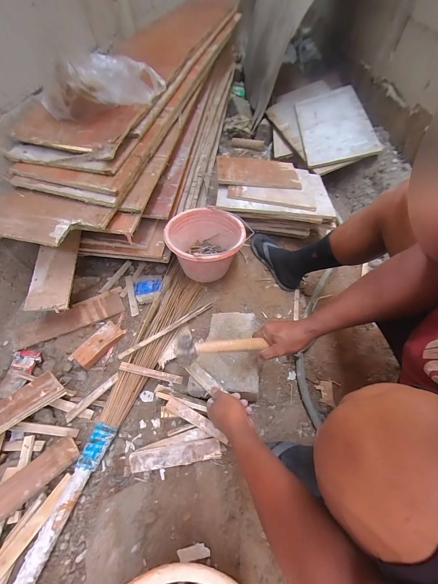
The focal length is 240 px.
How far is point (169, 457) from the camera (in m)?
0.525
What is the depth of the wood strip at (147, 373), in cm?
63.5
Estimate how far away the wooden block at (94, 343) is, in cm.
71.6
